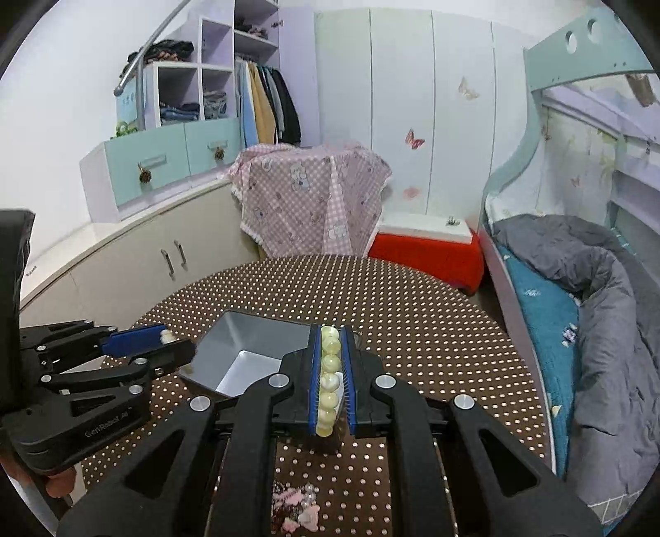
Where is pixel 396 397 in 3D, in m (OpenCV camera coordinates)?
(0.020, 0.037, 0.066)

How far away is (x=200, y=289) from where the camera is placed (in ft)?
1.318

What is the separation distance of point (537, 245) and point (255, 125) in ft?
4.951

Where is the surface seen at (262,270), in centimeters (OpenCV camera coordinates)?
(-11.7, 0.2, 44.3)

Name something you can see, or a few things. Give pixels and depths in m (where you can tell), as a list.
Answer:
- pale yellow bead bracelet (328,379)
- box (243,351): 0.280 m

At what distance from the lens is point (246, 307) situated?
0.360 m

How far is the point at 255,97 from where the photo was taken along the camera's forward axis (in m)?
1.054

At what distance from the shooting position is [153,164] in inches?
28.18

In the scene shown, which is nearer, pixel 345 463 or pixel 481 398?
pixel 345 463

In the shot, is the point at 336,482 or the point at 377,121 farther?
the point at 377,121

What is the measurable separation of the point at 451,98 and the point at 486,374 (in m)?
1.568

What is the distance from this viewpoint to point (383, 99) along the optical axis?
129.1 cm

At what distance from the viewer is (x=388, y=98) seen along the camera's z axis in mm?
1279

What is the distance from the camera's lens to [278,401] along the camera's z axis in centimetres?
6.8

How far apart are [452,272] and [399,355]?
127.0cm

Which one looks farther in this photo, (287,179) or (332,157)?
(287,179)

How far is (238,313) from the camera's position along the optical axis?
0.245 m

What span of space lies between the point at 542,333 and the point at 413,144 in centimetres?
127.9
